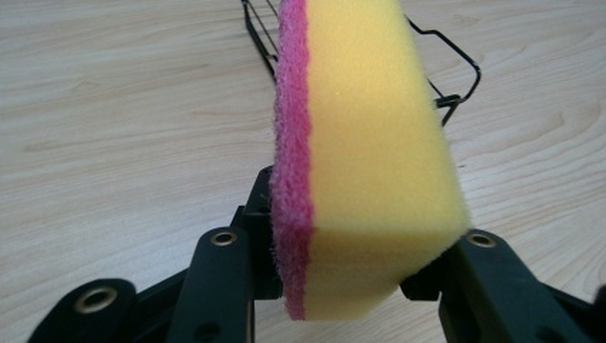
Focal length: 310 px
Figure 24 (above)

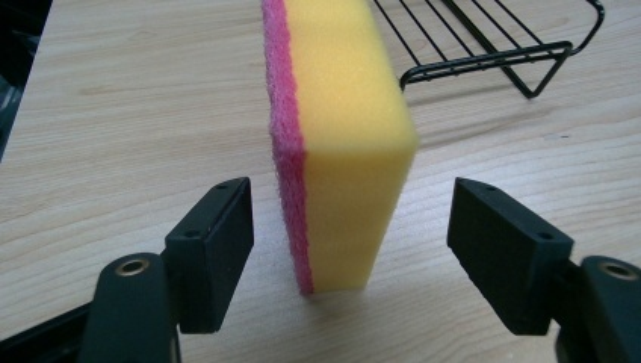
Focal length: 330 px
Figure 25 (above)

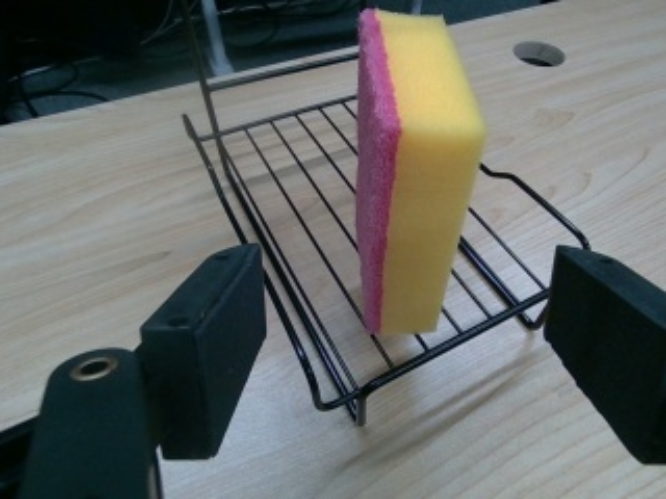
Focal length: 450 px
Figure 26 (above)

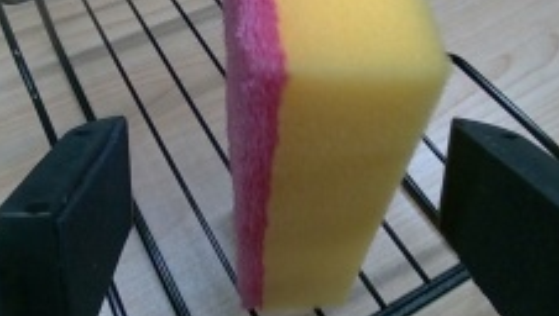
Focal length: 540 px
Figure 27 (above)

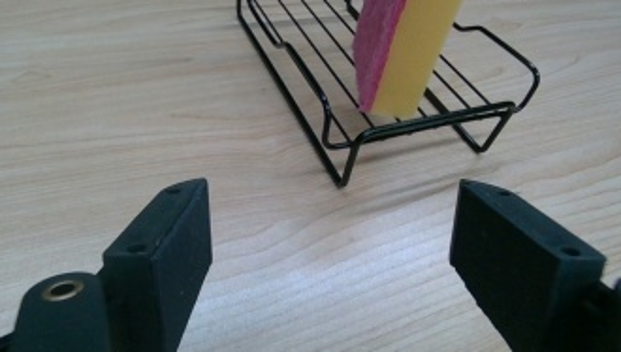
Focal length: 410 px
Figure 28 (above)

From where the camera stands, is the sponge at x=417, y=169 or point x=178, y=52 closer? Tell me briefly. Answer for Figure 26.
That's the sponge at x=417, y=169.
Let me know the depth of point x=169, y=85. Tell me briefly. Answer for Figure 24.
The camera is 26.9 cm from point x=169, y=85.
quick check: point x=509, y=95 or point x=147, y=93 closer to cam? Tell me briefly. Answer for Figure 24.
It's point x=147, y=93.
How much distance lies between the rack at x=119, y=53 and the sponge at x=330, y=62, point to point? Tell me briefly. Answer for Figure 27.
It comes to 21.2 cm.
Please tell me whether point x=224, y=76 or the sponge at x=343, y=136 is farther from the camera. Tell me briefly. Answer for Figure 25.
Point x=224, y=76 sits farther back.
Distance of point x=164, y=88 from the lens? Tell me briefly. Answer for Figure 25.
It's about 22.9 cm away.
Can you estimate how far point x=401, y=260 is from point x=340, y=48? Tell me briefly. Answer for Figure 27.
Roughly 15.5 cm in a straight line.
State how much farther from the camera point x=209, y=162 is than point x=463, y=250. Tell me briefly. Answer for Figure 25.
Point x=209, y=162 is 9.9 cm farther back.
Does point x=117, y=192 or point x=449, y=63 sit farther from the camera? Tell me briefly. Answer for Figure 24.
I think point x=449, y=63.
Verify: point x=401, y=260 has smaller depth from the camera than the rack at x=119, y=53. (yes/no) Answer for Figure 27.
yes
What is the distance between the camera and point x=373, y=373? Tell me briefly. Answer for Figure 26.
Depth: 22.6 cm.
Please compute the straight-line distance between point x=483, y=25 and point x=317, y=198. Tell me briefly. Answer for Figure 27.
They're about 22.4 cm apart.
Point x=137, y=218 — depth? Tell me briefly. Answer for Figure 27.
Approximately 21.3 cm.
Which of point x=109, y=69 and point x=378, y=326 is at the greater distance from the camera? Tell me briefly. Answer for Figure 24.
Point x=109, y=69.
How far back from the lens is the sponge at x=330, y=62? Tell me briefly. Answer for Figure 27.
I'd estimate 7.3 cm.
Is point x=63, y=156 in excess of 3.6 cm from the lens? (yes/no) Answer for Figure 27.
yes
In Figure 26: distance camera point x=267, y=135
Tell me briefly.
It's roughly 34.6 cm from the lens.
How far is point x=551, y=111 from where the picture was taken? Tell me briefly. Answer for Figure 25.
Around 22.3 cm.
